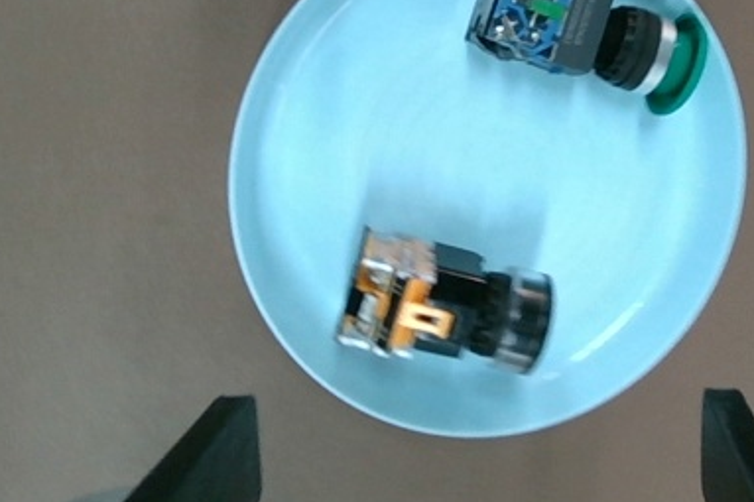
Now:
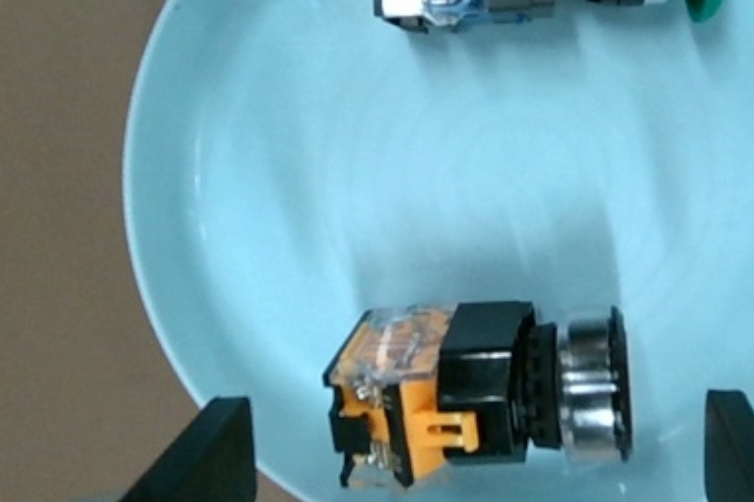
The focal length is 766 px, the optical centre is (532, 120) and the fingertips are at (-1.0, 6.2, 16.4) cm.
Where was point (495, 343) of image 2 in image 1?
[473, 273]
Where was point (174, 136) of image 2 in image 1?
[286, 52]
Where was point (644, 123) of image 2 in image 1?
[590, 164]
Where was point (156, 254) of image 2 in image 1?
[247, 130]
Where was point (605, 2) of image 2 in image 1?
[608, 81]
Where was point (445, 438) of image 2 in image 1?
[425, 325]
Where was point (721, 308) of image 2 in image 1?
[594, 298]
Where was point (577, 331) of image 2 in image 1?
[527, 284]
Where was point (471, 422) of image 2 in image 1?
[447, 319]
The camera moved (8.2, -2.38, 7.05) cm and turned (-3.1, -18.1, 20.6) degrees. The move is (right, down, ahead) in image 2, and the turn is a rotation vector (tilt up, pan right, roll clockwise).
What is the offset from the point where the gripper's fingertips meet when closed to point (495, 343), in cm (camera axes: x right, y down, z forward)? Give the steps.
Match in image 1: (473, 273)
Lens distortion: small
Corrected for the turn = (473, 273) rotated by (3.1, 18.1, -20.6) degrees = (766, 203)
Parallax in x = 766 - 495 = 271 px
Pixels from centre = 766 - 532 = 234 px
Depth = (focal length × move right - pixels from centre × move ahead) / parallax = (766 × 8.2 - 234 × 7.05) / 271 = (6281.2 - 1649.7) / 271 = 4631.5 / 271 = 17.1 cm
Right of the camera = (x - centre x) × depth / focal length = (495 - 532) × 17.1 / 766 = -0.8 cm
Down from the camera = (y - centre y) × depth / focal length = (343 - 120) × 17.1 / 766 = 5.0 cm
Offset = (right, down, depth) - fingertips = (-0.8, 5.0, 17.1) - (-1.0, 6.2, 16.4) = (0.2, -1.2, 0.7) cm
If I closed now, would that point be between the fingertips? maybe
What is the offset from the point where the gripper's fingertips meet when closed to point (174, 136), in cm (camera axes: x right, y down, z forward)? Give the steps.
Match in image 1: (286, 52)
Lens distortion: small
Corrected for the turn = (286, 52) rotated by (3.1, 18.1, -20.6) degrees = (516, 60)
Parallax in x = 516 - 174 = 342 px
Pixels from centre = 516 - 532 = -16 px
Depth = (focal length × move right - pixels from centre × move ahead) / parallax = (766 × 8.2 - (-16) × 7.05) / 342 = (6281.2 - (-112.8)) / 342 = 6394 / 342 = 18.7 cm
Right of the camera = (x - centre x) × depth / focal length = (174 - 532) × 18.7 / 766 = -8.7 cm
Down from the camera = (y - centre y) × depth / focal length = (136 - 120) × 18.7 / 766 = 0.4 cm
Offset = (right, down, depth) - fingertips = (-8.7, 0.4, 18.7) - (-1.0, 6.2, 16.4) = (-7.7, -5.8, 2.3) cm
If I closed now, would that point be between the fingertips? no
